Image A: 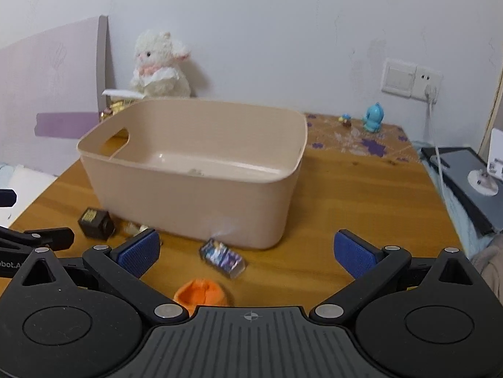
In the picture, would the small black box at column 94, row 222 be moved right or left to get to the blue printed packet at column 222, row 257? right
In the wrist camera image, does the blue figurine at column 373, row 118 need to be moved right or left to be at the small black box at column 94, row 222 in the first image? left
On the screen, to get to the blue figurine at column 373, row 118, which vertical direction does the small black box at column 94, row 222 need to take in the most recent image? up
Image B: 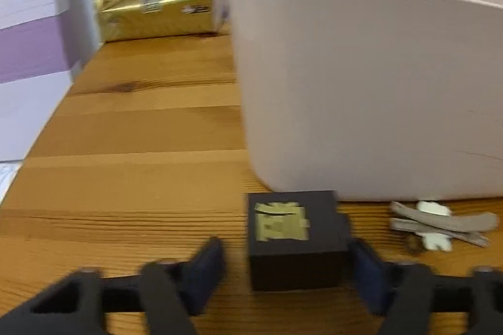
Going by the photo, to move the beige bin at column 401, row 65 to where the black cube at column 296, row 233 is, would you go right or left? left
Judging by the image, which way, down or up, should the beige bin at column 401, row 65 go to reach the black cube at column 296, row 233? down
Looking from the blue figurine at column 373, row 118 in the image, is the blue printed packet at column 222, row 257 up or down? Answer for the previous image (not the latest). down
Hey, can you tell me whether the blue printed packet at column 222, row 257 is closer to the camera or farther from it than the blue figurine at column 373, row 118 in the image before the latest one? closer
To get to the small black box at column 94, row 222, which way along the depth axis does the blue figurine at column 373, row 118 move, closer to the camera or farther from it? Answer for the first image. closer
